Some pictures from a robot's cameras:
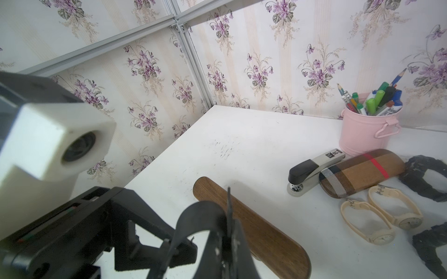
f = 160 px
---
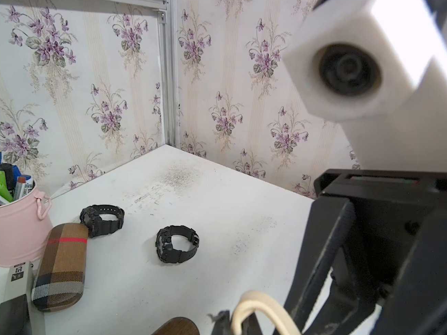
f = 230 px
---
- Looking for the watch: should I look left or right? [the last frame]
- left
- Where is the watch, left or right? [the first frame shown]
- right
